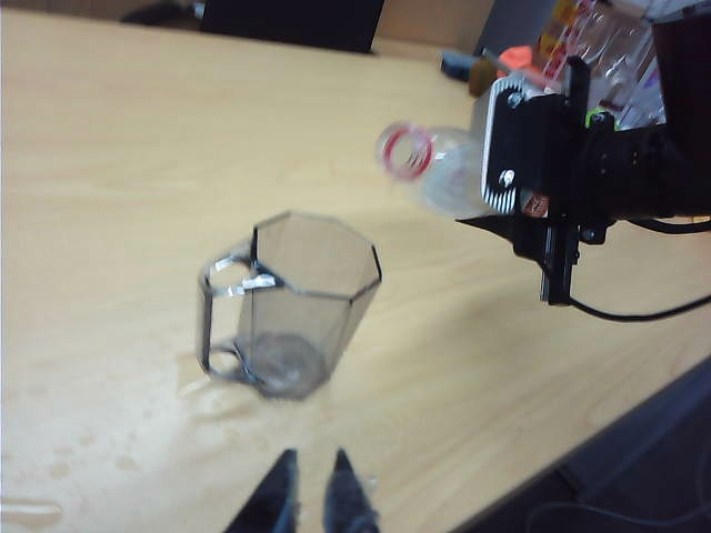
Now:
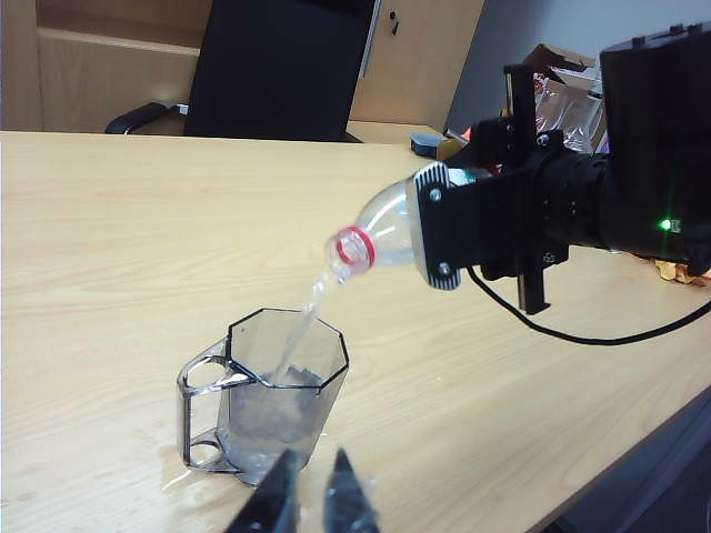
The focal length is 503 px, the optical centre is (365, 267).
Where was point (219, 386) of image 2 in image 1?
[243, 290]
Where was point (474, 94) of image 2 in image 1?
[510, 18]
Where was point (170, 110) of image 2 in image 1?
[186, 10]
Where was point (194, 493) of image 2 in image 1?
[212, 401]
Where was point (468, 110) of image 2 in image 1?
[501, 36]
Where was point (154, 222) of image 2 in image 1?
[169, 122]
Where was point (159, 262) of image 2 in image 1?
[174, 164]
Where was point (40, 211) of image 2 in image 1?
[48, 100]
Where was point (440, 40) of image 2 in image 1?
out of view
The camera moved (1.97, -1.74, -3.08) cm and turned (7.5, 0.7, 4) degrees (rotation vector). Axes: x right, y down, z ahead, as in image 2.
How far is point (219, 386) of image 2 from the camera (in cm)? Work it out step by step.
Match in image 1: (243, 290)
Lens distortion: small
Corrected for the turn = (243, 290) rotated by (-7.5, -0.7, -4) degrees = (239, 366)
Disparity in x = 239 - 219 = 20 px
Pixels from centre = 239 - 365 = -126 px
Depth = (focal length * move right - pixels from centre * move ahead) / disparity = (503 * 1.97 - (-126) * (-3.08)) / 20 = (990.91 - 388.08) / 20 = 602.83 / 20 = 30.1 cm
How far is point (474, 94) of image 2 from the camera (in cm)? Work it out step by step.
Match in image 1: (510, 18)
Lens distortion: small
Corrected for the turn = (510, 18) rotated by (-7.5, -0.7, -4) degrees = (481, 87)
Disparity in x = 481 - 474 = 7 px, too small to triangulate
Depth: about 233.3 cm
